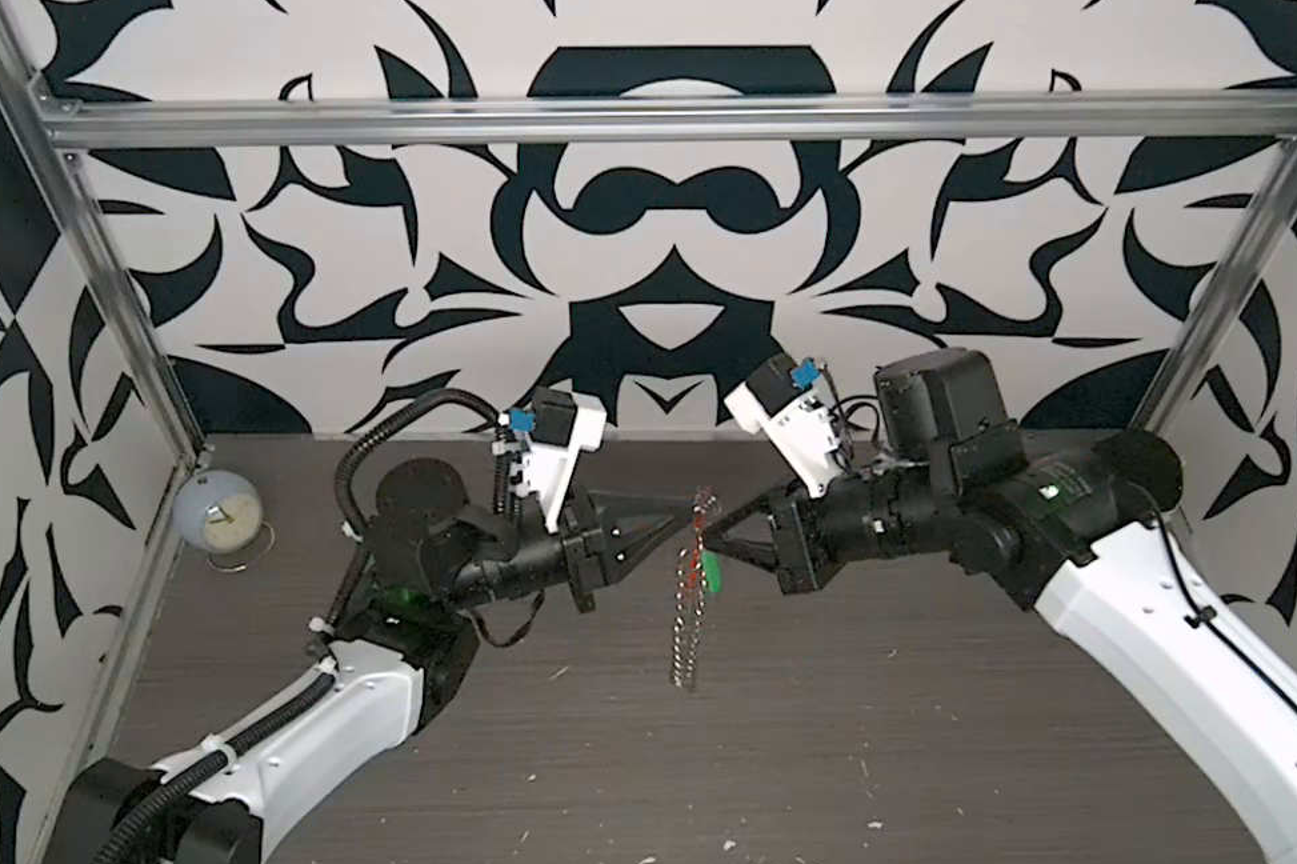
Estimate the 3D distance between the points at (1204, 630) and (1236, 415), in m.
0.759
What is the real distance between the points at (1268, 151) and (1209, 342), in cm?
21.7
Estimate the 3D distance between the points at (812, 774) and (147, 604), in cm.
75.2
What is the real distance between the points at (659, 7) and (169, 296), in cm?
61.8
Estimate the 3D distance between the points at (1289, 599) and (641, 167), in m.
0.788
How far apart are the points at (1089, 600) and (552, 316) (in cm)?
77.1
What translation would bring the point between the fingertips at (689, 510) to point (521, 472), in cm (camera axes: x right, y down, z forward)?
-11.8, -2.4, -5.0
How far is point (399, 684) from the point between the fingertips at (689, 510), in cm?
24.9
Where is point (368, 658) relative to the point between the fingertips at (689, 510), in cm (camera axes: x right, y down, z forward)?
-20.7, 9.5, -11.3
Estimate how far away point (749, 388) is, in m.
0.665
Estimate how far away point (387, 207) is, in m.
1.036
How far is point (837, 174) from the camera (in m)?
1.033
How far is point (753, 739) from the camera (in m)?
0.982
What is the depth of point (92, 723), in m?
1.052
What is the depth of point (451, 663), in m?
0.665
